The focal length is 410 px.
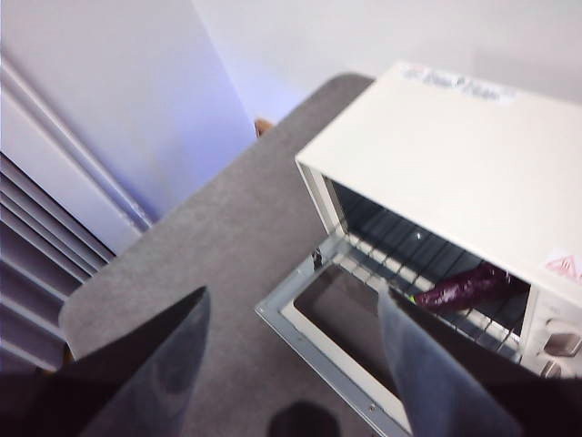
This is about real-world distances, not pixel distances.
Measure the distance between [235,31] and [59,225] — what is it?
811 millimetres

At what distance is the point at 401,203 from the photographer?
404 mm

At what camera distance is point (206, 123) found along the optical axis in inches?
56.63

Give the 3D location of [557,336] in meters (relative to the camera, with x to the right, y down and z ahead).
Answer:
(0.215, 0.099, 0.340)

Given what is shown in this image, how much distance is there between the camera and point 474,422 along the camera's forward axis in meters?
0.079

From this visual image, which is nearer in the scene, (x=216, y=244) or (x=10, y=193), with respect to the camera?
(x=216, y=244)

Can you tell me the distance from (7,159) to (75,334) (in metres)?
0.704

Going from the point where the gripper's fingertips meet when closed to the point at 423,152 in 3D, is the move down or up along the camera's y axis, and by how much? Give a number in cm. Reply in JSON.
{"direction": "up", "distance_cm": 9.5}

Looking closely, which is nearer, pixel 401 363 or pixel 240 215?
pixel 401 363

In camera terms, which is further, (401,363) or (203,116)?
(203,116)

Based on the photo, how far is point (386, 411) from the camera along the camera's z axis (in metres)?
0.444

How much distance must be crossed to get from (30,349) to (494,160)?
1.629m

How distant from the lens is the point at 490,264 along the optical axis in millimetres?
424

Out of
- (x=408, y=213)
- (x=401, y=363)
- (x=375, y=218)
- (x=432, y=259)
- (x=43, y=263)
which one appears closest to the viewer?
(x=401, y=363)

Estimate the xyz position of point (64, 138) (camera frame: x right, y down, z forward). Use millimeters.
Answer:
(-670, -224, 1180)

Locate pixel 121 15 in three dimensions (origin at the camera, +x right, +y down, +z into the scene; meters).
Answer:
(-0.480, -0.547, 1.119)

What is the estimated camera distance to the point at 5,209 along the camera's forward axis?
1.187 metres

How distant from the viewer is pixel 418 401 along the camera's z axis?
102 millimetres

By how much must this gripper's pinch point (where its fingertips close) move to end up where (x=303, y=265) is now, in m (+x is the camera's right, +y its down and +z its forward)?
(0.007, 0.044, 0.461)

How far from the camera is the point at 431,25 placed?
2.210ft

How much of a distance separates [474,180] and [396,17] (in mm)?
448

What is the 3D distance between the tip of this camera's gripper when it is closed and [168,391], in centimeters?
5.0

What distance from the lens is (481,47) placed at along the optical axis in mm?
637

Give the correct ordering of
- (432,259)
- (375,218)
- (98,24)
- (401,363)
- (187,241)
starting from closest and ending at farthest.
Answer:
(401,363) → (432,259) → (375,218) → (187,241) → (98,24)

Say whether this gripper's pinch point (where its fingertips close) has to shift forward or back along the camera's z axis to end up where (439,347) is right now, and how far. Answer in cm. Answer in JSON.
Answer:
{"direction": "back", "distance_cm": 4.2}

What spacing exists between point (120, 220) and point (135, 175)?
0.169 metres

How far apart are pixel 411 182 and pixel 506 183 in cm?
8.5
